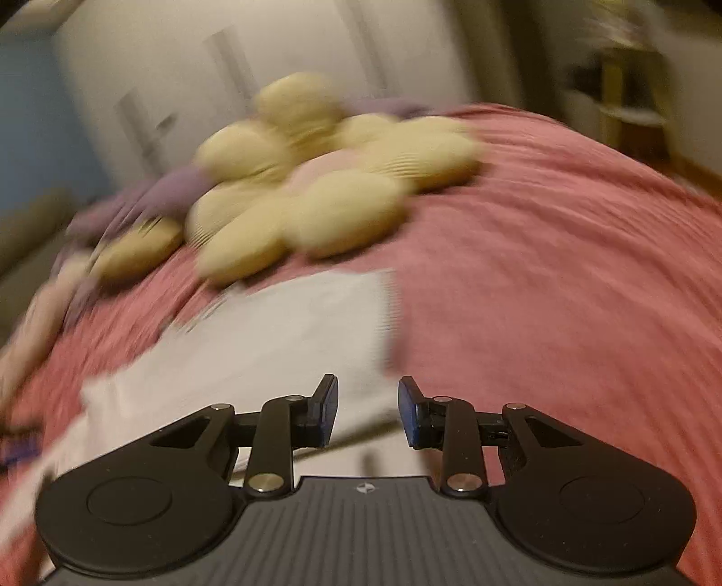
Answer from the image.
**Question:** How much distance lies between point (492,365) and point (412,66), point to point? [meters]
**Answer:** Just about 1.99 m.

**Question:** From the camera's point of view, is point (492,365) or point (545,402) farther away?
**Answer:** Point (492,365) is further.

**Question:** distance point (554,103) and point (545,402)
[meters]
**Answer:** Roughly 3.33 m.

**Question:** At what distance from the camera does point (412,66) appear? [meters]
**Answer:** About 1.57 m.

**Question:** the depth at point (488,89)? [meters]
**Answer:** It's roughly 2.82 m from the lens.

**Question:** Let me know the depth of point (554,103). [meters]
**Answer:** That's 2.32 m.

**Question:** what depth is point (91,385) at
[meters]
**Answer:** Around 0.32 m.

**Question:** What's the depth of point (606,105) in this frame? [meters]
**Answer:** Its depth is about 1.31 m.

